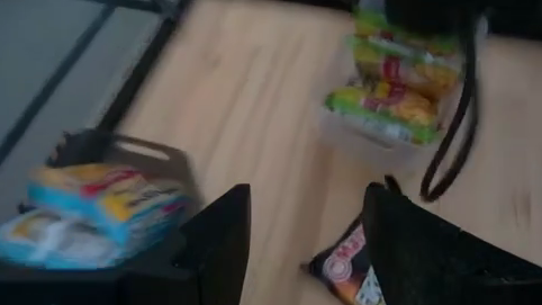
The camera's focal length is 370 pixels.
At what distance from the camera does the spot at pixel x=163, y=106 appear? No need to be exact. That's 0.47 m.
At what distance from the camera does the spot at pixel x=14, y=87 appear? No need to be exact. That's 1.61 m.
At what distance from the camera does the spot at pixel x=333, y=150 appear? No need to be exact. That's 0.42 m.
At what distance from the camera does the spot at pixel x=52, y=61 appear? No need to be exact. That's 1.67 m.
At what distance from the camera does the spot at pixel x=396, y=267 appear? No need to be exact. That's 0.08 m.
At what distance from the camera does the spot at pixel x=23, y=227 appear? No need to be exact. That's 0.29 m.
